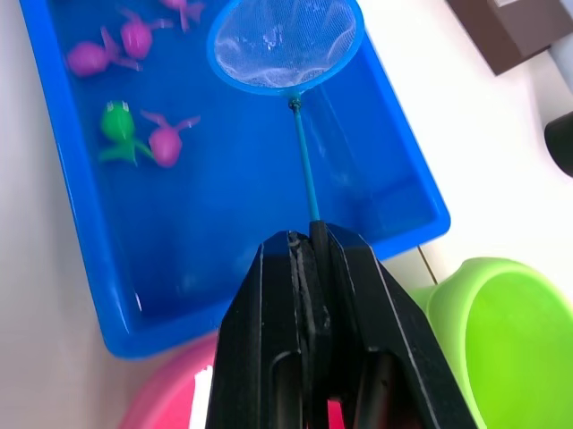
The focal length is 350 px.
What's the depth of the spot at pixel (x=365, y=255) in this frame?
0.072 metres
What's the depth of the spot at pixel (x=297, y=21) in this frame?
0.172 metres
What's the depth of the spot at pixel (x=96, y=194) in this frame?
0.152 metres
